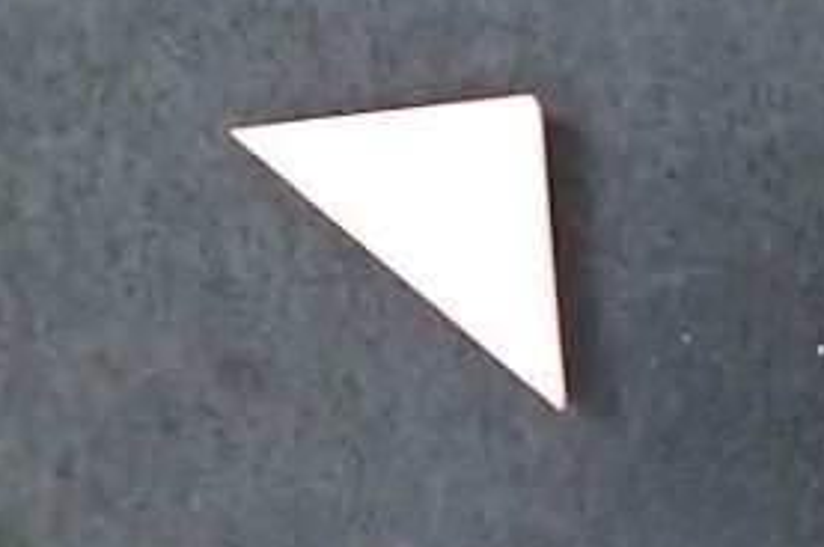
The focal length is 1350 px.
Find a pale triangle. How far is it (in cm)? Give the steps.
Location: (441, 233)
Edges: (395, 272), (539, 101)
Apparent size = √((539 − 395)² + (272 − 101)²) = 224 px
Actual size ≈ 2.7 cm
Distance from the camera = focal length × actual size / apparent size = 1350 × 2.7 / 224 = 16.3 cm
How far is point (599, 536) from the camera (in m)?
0.161
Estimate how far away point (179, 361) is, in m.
0.165
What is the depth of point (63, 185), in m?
0.167
